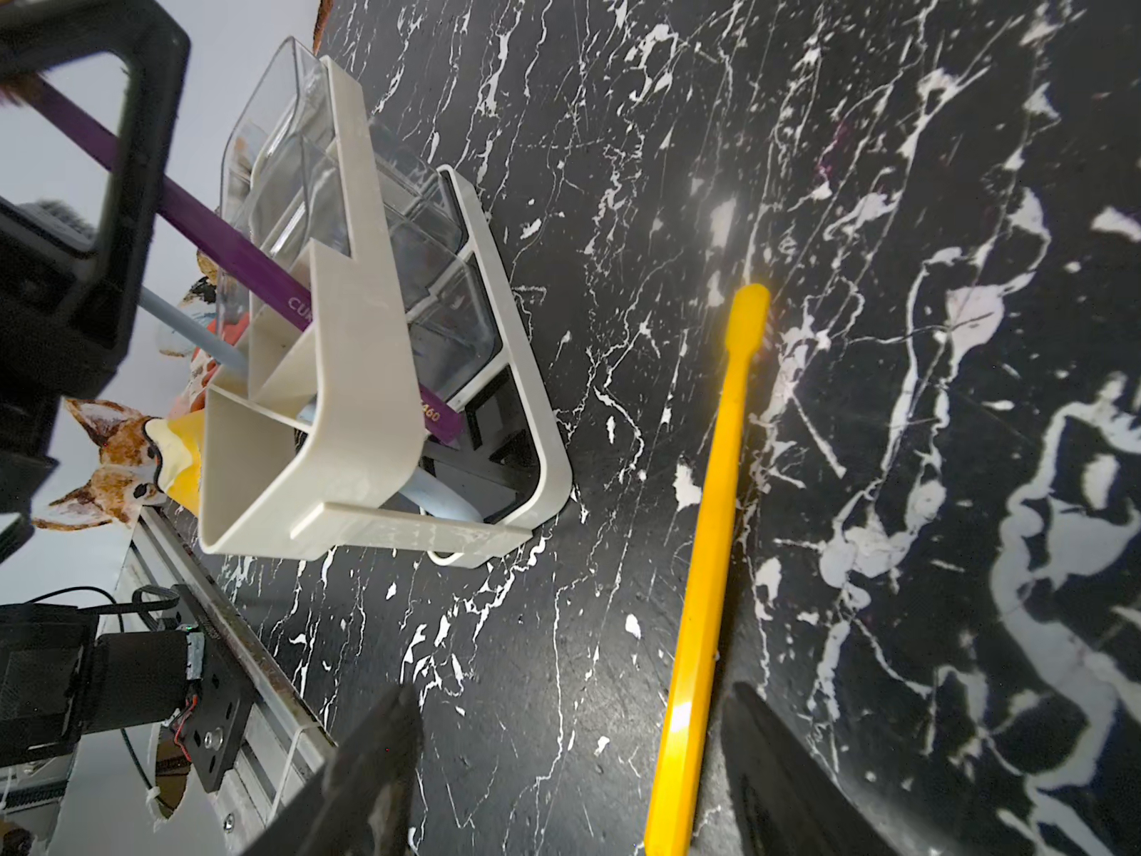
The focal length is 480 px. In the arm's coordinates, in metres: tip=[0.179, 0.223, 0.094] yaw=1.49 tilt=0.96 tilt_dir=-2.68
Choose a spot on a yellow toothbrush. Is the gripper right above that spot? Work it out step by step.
Yellow toothbrush: at (697, 643)
Going straight down, the gripper lands at: (713, 667)
Error right in the picture: about -0.003 m
Error up in the picture: about 0.006 m
Picture right, in the arm's axes = (cos(yaw), sin(yaw)) = (cos(1.49), sin(1.49)) = (0.081, 0.997)
Picture up, in the arm's axes = (-sin(yaw), cos(yaw)) = (-0.997, 0.081)
Move = error right * picture right + error up * picture up = -0.003 * (0.081, 0.997) + 0.006 * (-0.997, 0.081) = (-0.006, -0.003) m
New position = tip + move = (0.179, 0.223) + (-0.006, -0.003) = (0.173, 0.220) m
Length of the move = sqrt((-0.006)^2 + (-0.003)^2) = 0.007 m
Lined up (within 0.02 m)? 0.007 < 0.02, so yes
